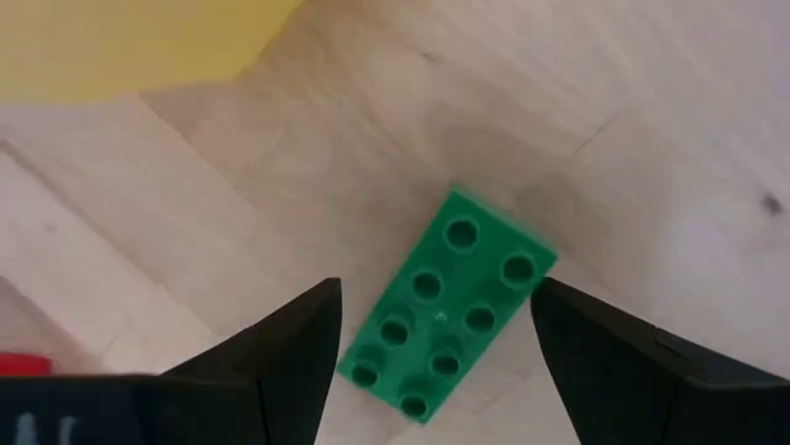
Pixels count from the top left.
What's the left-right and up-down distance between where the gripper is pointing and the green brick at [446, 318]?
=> Right: 3 millimeters / down: 4 millimeters
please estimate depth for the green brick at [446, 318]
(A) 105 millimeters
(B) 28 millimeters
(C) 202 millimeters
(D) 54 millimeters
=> A
